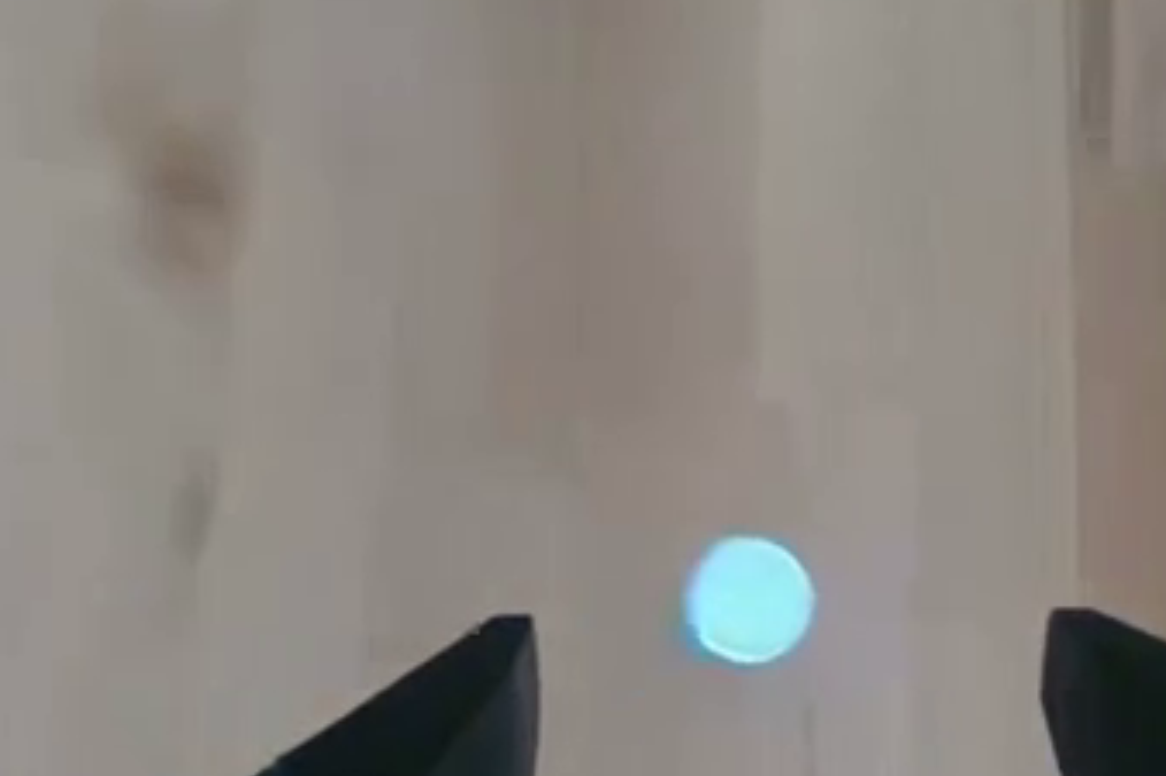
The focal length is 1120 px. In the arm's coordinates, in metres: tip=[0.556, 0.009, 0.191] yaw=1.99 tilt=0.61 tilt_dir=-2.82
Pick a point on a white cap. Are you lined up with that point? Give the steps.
White cap: at (753, 601)
Going straight down, the gripper lands at: (688, 718)
Error right in the picture ≈ 0.009 m
Error up in the picture ≈ 0.023 m
Picture right, in the arm's axes = (cos(yaw), sin(yaw)) = (cos(1.99), sin(1.99)) = (-0.407, 0.913)
Picture up, in the arm's axes = (-sin(yaw), cos(yaw)) = (-0.913, -0.407)
Move = error right × picture right + error up × picture up = 0.009 × (-0.407, 0.913) + 0.023 × (-0.913, -0.407) = (-0.025, -0.001) m
Target = tip + move = (0.556, 0.009) + (-0.025, -0.001) = (0.531, 0.008) m
Length of the move = √((-0.025)² + (-0.001)²) = 0.025 m
Lined up (within 0.02 m)? 0.025 ≥ 0.02, so no
